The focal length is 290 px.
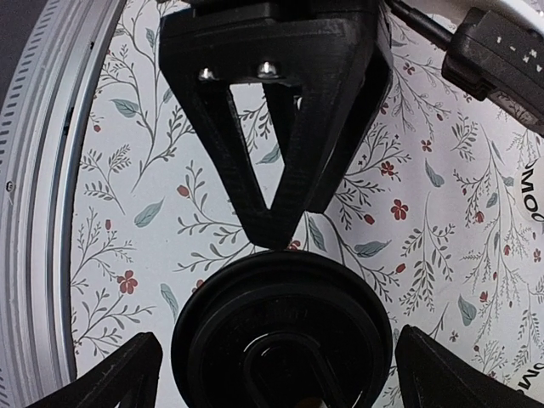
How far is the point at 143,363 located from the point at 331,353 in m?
0.066

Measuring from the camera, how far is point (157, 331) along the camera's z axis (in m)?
0.199

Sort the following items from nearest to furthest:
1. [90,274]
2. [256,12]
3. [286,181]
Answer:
[256,12] < [286,181] < [90,274]

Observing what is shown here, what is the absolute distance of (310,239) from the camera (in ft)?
0.712

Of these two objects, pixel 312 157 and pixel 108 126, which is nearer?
pixel 312 157

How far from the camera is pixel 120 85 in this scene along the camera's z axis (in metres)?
0.228

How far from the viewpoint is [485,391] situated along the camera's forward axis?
0.153ft

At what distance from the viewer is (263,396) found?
86mm

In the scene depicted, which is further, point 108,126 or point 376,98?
point 108,126

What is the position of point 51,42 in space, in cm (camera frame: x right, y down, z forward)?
(-25.7, -18.5, 23.1)

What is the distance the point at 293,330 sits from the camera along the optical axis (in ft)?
0.301

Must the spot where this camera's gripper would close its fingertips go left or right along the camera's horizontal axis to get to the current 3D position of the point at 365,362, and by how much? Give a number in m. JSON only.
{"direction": "right", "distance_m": 0.032}

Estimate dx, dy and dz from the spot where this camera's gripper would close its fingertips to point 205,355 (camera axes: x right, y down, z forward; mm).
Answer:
(-25, 1, -5)

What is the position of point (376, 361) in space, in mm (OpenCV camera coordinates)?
(38, 59, 92)

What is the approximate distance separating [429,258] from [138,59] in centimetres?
32.0

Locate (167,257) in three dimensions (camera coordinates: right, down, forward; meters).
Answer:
(-0.080, 0.042, 0.208)

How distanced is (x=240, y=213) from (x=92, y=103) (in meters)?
0.220

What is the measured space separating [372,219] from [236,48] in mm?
184

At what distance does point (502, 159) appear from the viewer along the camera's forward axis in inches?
9.49

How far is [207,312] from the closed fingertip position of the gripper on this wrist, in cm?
2.8

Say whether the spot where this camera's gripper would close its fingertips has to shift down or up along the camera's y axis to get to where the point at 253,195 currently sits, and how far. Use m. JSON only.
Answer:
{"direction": "up", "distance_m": 0.054}

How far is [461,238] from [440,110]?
0.124 meters

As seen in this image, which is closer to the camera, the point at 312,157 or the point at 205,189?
the point at 312,157

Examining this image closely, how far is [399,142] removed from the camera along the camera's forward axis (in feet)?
0.768

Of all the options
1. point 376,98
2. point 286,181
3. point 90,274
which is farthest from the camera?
point 90,274

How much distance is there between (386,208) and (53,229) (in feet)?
0.943

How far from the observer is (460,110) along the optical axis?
0.805 feet
